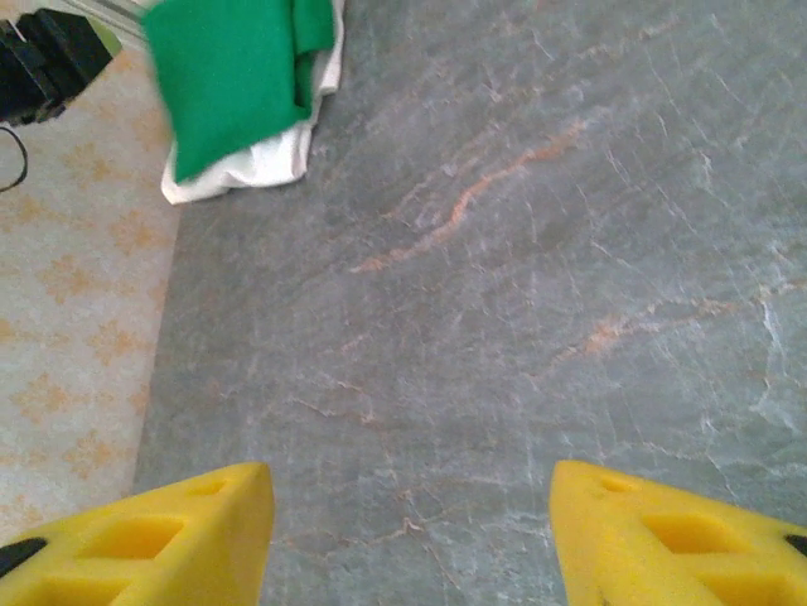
<question>How far are the fingers' ends from the green cloth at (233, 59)? [cm]</question>
<answer>About 44.1 centimetres.</answer>
